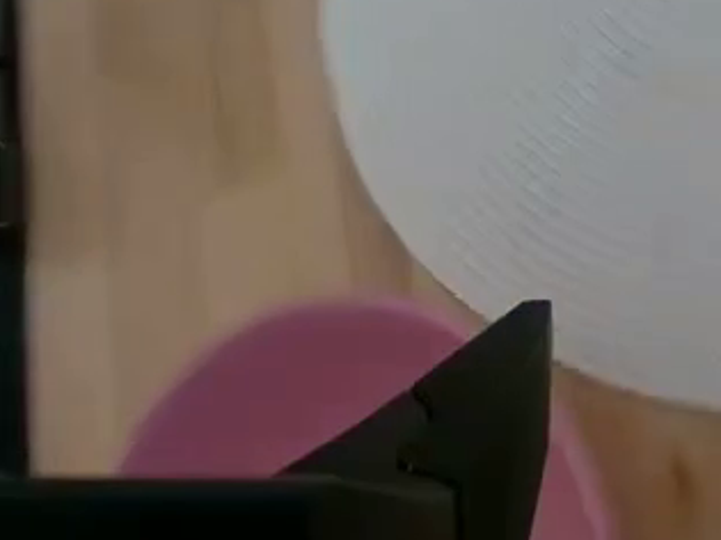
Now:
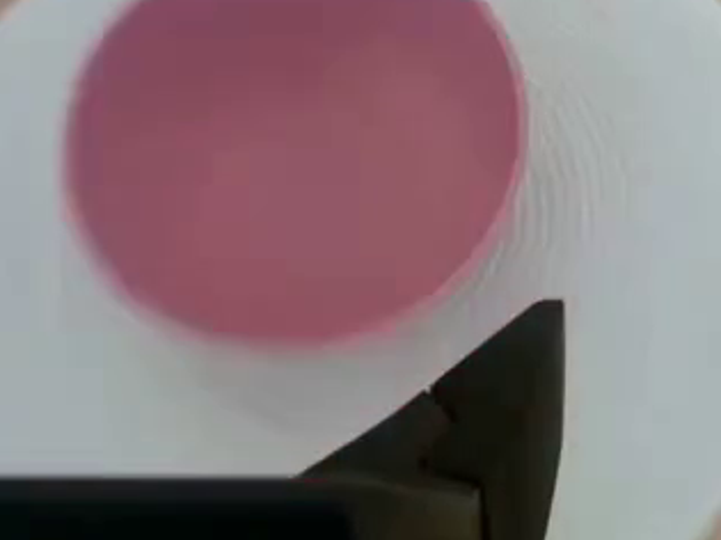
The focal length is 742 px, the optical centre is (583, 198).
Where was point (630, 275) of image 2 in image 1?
out of view
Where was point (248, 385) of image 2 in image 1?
[664, 64]
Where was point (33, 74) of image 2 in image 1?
out of view
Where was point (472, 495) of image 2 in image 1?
on the gripper
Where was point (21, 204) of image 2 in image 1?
out of view
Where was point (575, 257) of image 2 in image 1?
out of view
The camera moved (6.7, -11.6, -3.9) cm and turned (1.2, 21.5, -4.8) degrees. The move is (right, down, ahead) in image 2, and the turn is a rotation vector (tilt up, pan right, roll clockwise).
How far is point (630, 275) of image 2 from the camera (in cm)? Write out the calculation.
Same point in image 1: out of view, so can't triangulate
Estimated depth ≈ 31.2 cm
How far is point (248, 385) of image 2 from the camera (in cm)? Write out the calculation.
Same point in image 1: (664, 64)
Lens distortion: small
Corrected for the turn = (664, 64) rotated by (-1.2, -21.5, 4.8) degrees = (392, 72)
Parallax in y = 72 − 385 = -313 px
Pixels from centre = 72 − 198 = -126 px
Depth = (focal length × move down − pixels from centre × move ahead) / parallax = (742 × (-11.6) − (-126) × (-3.9)) / (-313) = (-8607.2 − 491.4) / (-313) = -9098.6 / (-313) = 29.1 cm
